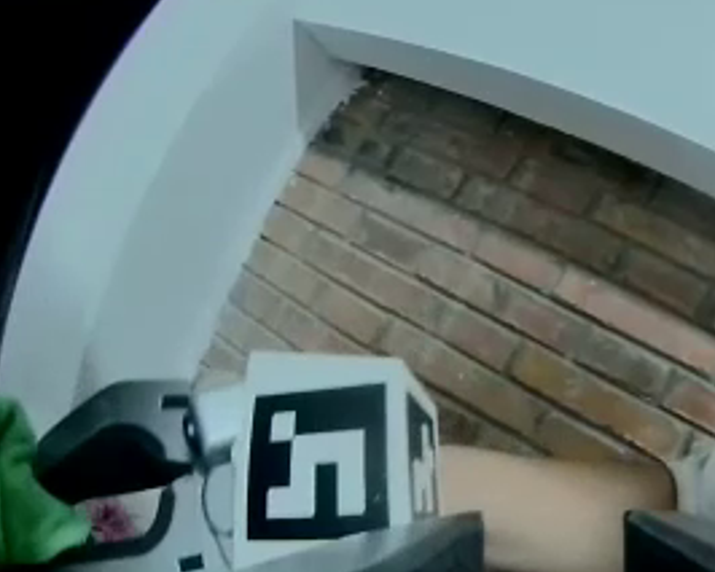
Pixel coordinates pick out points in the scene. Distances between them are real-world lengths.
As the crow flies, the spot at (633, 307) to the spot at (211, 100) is 64 cm.
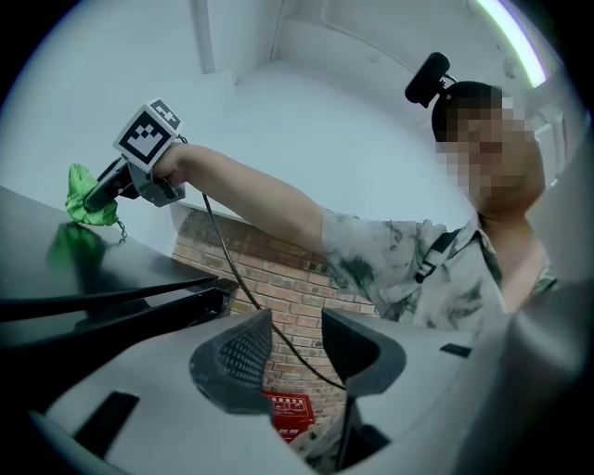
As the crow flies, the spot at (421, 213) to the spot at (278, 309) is 113 cm.
